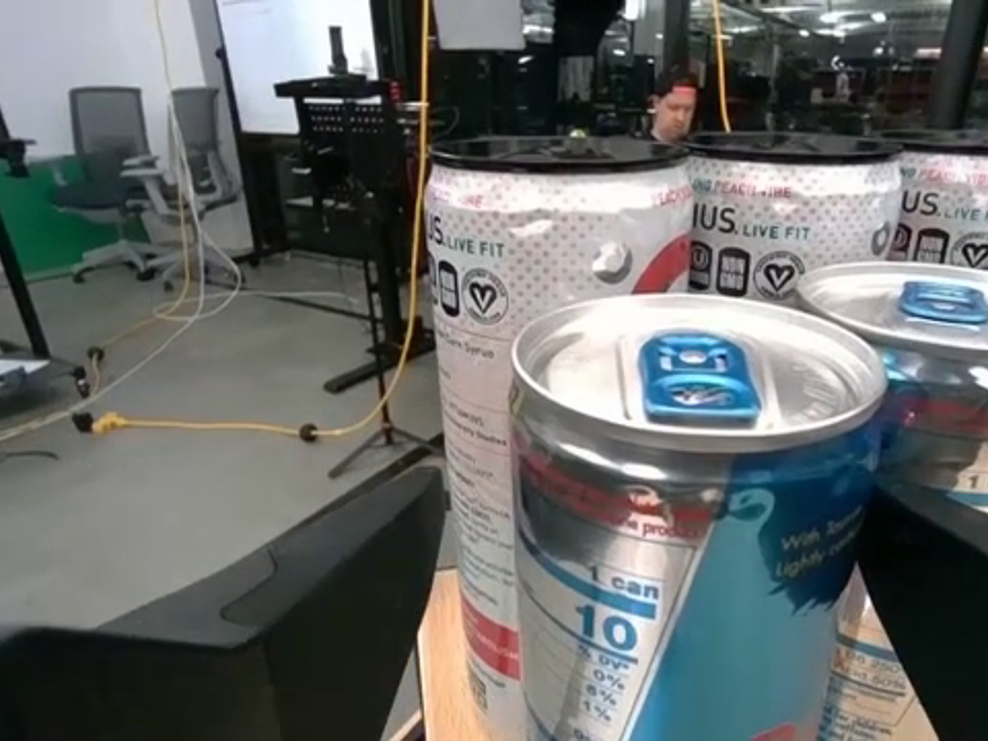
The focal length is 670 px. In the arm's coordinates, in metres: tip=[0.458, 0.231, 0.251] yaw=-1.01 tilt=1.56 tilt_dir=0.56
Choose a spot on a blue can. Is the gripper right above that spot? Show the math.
Blue can: at (696, 540)
Where the gripper would land: (644, 492)
Gap right in the picture ≈ 0.004 m
Gap up in the picture ≈ -0.028 m
Picture right, in the arm's axes = (cos(yaw), sin(yaw)) = (cos(-1.01), sin(-1.01)) = (0.532, -0.847)
Picture up, in the arm's axes = (-sin(yaw), cos(yaw)) = (0.847, 0.532)
Move = gap right * picture right + gap up * picture up = 0.004 * (0.532, -0.847) + (-0.028) * (0.847, 0.532) = (-0.022, -0.018) m
New position = tip + move = (0.458, 0.231) + (-0.022, -0.018) = (0.436, 0.213) m
Distance to move = sqrt((-0.022)^2 + (-0.018)^2) = 0.028 m
Lined up (within 0.02 m)? 0.028 >= 0.02, so no
